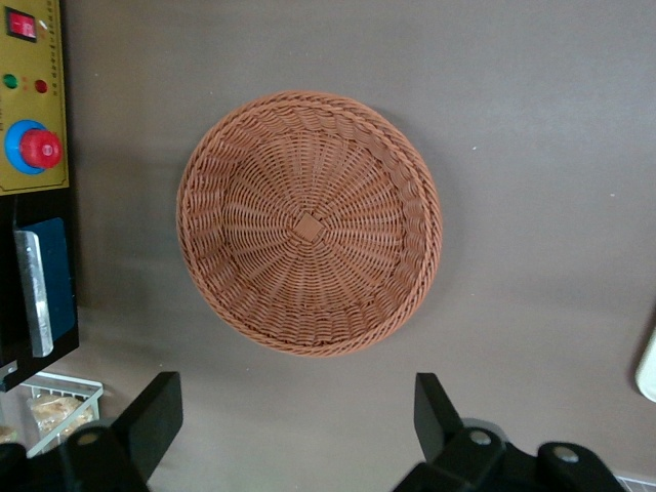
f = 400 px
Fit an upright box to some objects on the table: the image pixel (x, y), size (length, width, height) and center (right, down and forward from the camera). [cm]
- brown wicker basket: [309, 222], [28.2, 28.0, 5.8], [-2.2, -1.9, 45.2] cm

